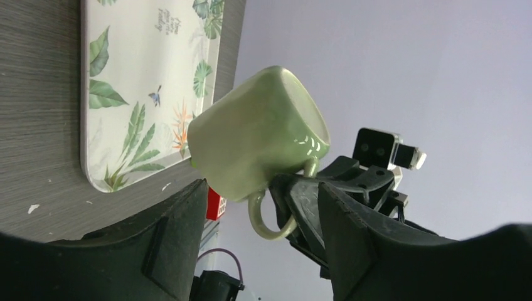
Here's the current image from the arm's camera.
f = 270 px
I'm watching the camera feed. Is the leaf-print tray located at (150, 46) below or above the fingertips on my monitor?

Above

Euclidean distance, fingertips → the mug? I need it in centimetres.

~4.7 centimetres

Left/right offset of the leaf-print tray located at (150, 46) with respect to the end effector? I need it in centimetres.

Left 14.8 centimetres

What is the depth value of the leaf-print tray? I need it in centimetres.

~35.0 centimetres

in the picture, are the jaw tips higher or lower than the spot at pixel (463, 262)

Higher

